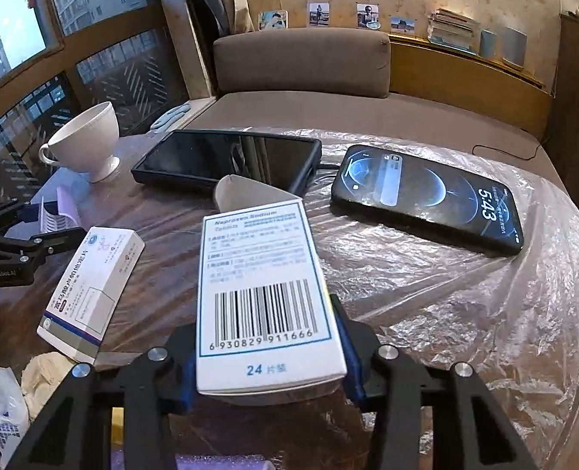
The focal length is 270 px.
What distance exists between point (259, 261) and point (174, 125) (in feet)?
4.47

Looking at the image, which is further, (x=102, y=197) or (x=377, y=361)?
(x=102, y=197)

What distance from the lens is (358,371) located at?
0.07m

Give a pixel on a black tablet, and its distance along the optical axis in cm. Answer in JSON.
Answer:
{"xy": [225, 161], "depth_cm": 18.7}

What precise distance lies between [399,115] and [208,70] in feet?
3.57

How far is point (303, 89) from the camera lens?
1.22 metres

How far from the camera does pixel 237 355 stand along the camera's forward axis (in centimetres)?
7.2

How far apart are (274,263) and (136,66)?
5.136ft

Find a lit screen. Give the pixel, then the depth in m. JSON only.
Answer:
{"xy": [428, 200], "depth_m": 0.155}

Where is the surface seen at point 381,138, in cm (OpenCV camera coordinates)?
(8.3, -8.6, 21.6)

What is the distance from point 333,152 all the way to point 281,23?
1.47 meters

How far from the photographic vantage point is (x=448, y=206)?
15.0 cm

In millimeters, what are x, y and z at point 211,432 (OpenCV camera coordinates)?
(-33, 87, 89)

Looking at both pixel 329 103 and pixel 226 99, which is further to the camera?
pixel 226 99

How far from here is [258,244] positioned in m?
0.10

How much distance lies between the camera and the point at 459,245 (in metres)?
0.14

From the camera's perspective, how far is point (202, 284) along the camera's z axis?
9.0 cm

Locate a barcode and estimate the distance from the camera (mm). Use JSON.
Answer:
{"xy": [264, 290], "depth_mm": 86}

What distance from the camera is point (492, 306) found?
10.9 cm

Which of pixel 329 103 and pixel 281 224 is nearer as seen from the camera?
pixel 281 224
